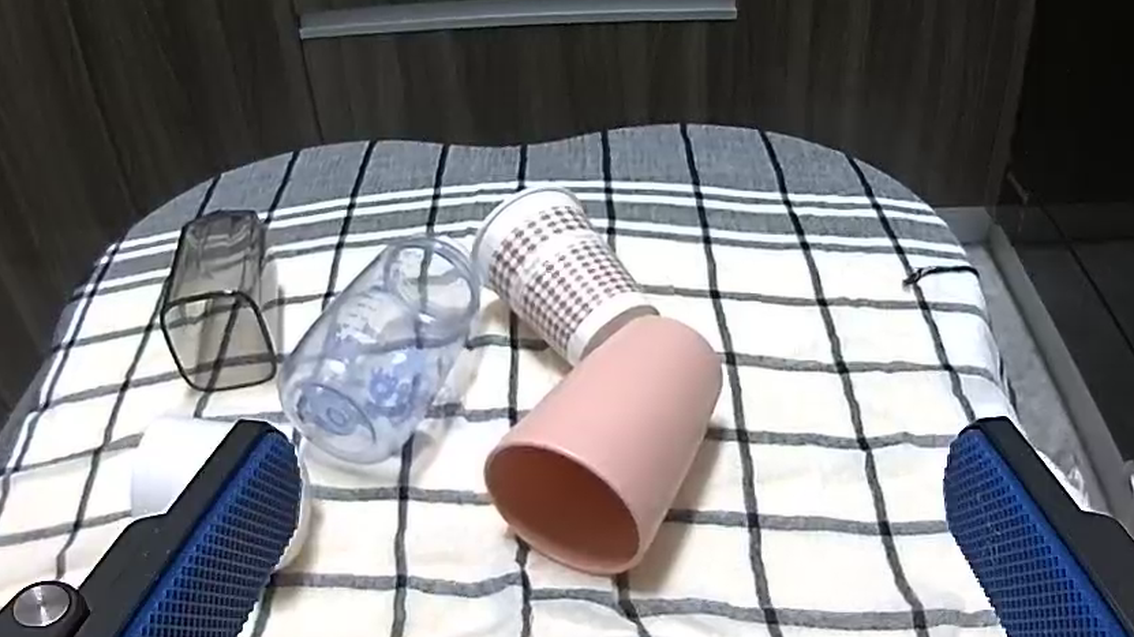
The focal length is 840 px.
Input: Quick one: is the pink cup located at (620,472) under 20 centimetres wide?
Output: yes
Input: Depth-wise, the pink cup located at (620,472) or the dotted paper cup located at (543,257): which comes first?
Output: Looks like the pink cup.
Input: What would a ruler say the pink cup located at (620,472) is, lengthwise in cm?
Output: My estimate is 11.8 centimetres.
